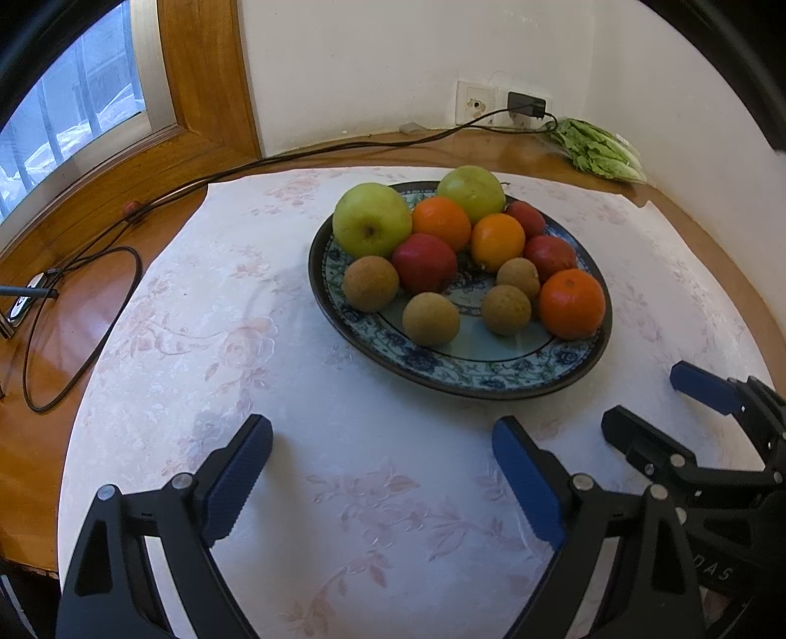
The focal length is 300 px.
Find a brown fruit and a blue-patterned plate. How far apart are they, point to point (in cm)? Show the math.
Brown fruit: pixel (369, 285), depth ≈ 13.0 cm
Blue-patterned plate: pixel (481, 364), depth ≈ 12.9 cm
Difference across the image ≈ 6.0 cm
Depth difference = 13.0 - 12.9 = 0.1 cm
Total distance = √(difference across the image² + depth difference²) = √(6.0² + 0.1²) = 6.0 cm
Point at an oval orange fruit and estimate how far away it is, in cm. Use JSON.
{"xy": [497, 240], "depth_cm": 15.0}
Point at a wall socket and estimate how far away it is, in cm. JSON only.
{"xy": [476, 101], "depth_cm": 39.4}
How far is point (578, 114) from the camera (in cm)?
47.1
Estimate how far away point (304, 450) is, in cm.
11.2
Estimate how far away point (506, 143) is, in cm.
39.1
